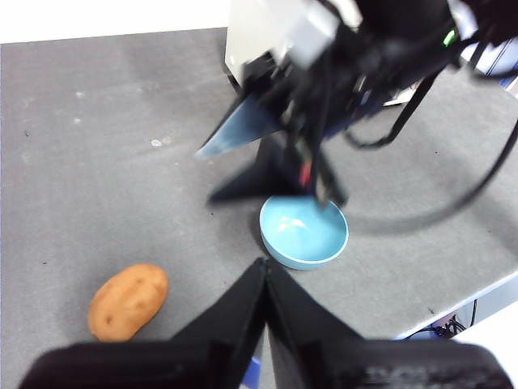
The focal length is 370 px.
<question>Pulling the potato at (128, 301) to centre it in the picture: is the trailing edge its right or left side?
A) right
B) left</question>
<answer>B</answer>
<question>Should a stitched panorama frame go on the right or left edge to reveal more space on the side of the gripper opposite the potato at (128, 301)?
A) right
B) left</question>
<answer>A</answer>
